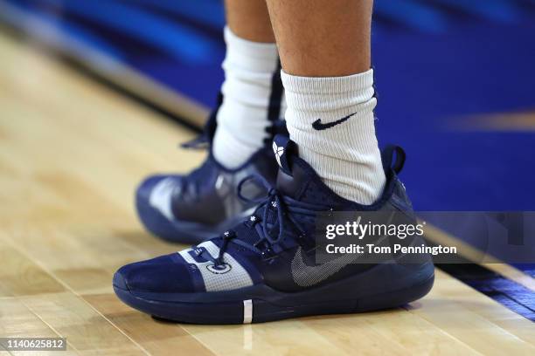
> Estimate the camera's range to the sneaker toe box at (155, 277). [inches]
57 inches
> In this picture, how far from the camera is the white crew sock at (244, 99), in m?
1.70 meters
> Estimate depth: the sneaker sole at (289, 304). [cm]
147 centimeters
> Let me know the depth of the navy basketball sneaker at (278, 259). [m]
1.47 meters
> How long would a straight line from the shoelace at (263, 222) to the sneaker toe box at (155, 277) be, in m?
0.12 meters
